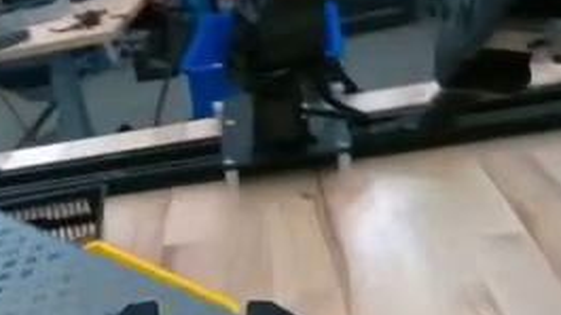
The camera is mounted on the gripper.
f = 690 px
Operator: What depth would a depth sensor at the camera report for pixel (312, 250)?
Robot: 55.0 cm
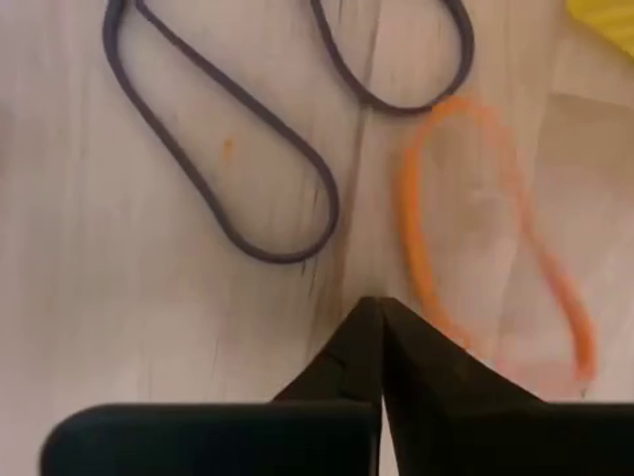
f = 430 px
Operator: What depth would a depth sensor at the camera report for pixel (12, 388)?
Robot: 9.5 cm
